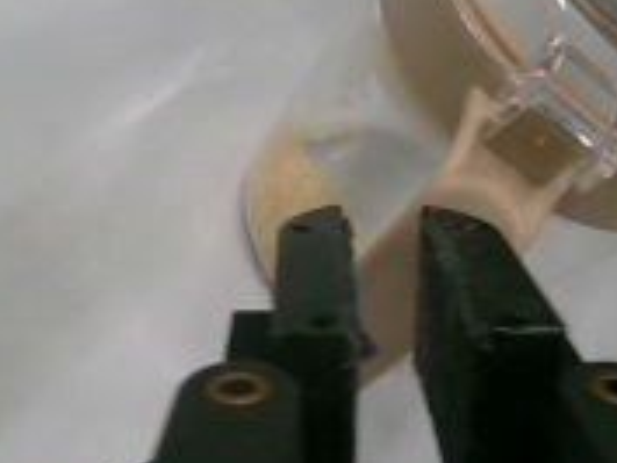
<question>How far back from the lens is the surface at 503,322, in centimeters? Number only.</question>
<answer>7.6</answer>
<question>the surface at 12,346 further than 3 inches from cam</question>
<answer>Yes</answer>
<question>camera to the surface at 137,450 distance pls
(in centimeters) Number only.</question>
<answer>16.1</answer>
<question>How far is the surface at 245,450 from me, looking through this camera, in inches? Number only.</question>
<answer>2.5</answer>
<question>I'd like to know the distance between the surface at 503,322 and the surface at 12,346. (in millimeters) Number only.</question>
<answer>120</answer>
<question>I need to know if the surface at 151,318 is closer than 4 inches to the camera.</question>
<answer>No</answer>
